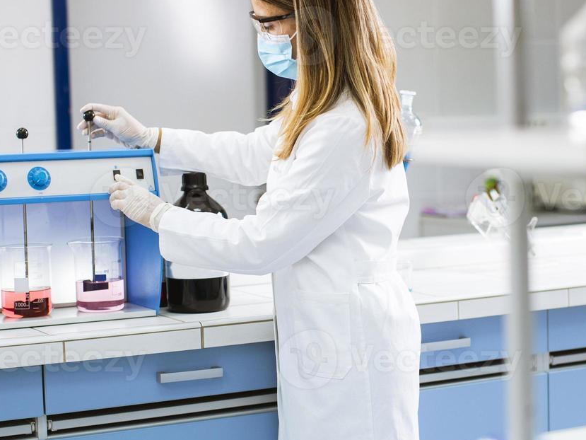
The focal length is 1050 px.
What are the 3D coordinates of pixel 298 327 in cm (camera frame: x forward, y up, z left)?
(215, -22, -1)

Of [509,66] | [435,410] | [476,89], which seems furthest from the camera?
[476,89]

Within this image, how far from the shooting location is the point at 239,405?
7.62ft

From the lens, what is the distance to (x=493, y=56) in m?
5.42

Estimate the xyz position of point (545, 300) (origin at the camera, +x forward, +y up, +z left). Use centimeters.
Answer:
(256, -20, -62)

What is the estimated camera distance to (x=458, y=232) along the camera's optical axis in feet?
16.0

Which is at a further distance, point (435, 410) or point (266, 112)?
point (266, 112)

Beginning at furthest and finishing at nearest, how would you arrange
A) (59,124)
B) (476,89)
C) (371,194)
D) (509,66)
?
(476,89)
(59,124)
(371,194)
(509,66)

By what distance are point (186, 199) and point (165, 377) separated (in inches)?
15.2

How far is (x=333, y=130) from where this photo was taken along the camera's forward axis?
6.67 ft

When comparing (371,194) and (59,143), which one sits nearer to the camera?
(371,194)

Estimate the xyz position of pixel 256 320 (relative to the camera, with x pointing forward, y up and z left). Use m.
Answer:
(2.28, -0.22, 0.08)

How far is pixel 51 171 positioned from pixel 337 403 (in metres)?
0.79

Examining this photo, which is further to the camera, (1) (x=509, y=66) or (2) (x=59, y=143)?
(2) (x=59, y=143)

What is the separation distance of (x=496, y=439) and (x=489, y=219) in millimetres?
1893

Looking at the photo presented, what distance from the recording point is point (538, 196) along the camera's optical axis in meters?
5.23

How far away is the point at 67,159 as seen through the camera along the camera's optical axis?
2309 mm

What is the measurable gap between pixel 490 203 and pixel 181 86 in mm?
2187

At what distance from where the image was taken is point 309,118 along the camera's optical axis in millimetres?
2088

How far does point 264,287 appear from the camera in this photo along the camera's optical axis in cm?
278

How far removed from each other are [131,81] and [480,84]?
176 centimetres

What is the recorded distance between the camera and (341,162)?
2.04m

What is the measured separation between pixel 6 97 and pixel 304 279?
2554 mm
